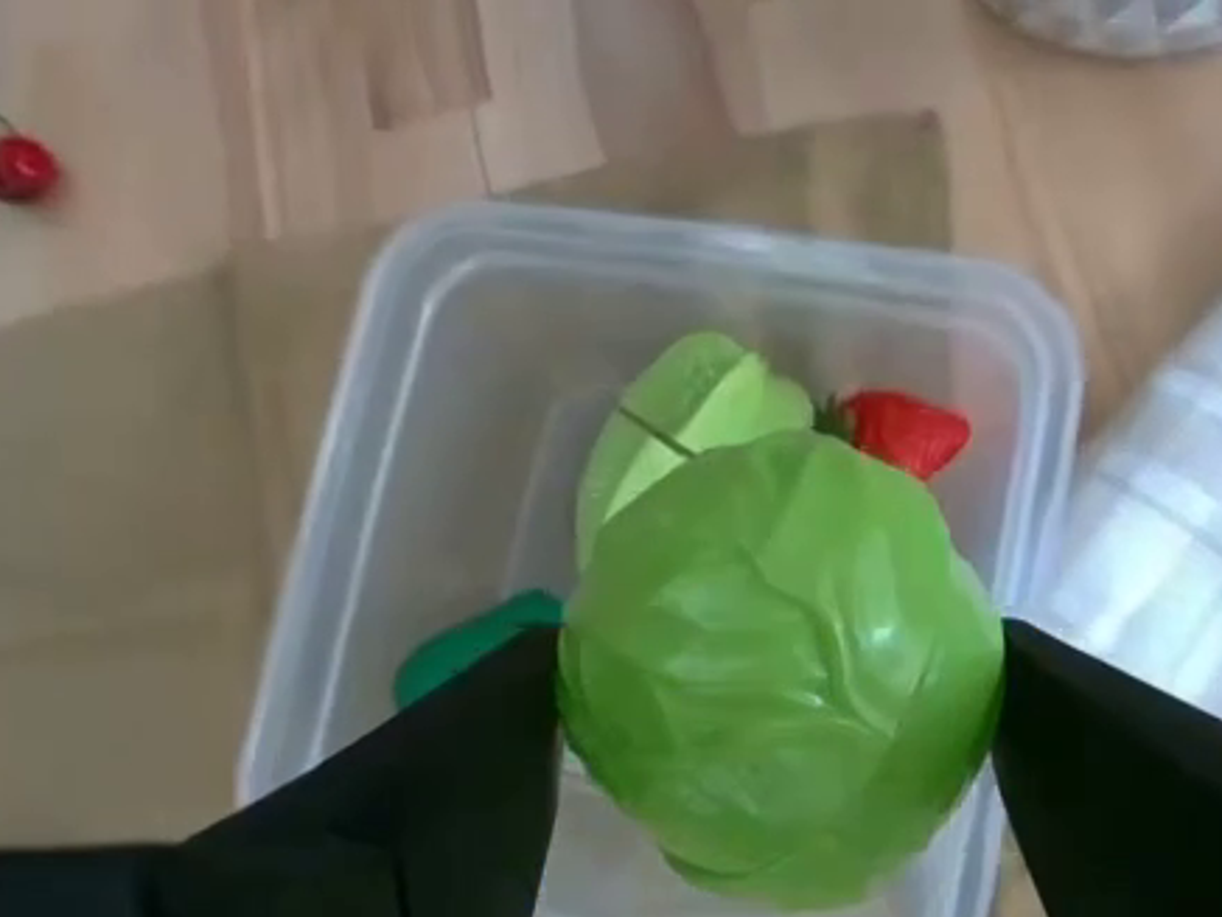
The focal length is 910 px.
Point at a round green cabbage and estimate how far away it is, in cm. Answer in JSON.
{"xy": [780, 668], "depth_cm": 8.5}
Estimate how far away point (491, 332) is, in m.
0.25
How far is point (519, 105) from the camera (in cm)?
30.1
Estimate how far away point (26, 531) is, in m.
0.31
